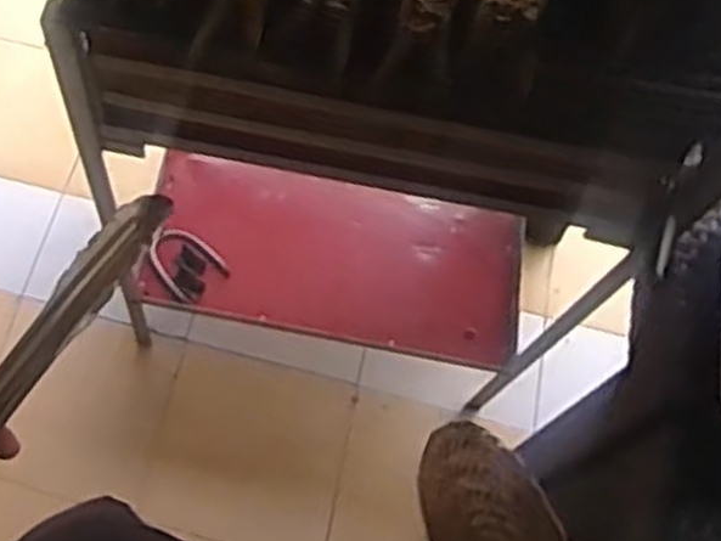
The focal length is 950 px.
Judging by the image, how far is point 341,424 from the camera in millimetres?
1640

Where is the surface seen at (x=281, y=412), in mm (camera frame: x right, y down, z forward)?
(-144, 235, 1636)

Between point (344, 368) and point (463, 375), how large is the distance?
0.196 meters

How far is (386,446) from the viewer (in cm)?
163.3

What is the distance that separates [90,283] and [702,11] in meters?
0.561

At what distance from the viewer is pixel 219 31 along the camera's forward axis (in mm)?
756

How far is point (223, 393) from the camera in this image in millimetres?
1620

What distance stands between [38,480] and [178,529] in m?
0.230

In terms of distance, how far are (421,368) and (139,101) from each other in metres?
0.885

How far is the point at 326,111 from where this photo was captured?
861 millimetres

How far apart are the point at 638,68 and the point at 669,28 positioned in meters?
0.040

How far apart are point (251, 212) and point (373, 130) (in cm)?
66.3

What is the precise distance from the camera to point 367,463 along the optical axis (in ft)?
5.321

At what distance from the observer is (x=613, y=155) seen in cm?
86.8

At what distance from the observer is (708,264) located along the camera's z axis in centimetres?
96.3

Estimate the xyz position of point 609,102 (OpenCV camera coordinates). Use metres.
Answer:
(0.206, -0.146, 0.838)

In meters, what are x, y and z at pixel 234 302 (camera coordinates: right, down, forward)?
(-0.202, 0.047, 1.462)

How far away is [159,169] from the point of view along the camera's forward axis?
1490 millimetres
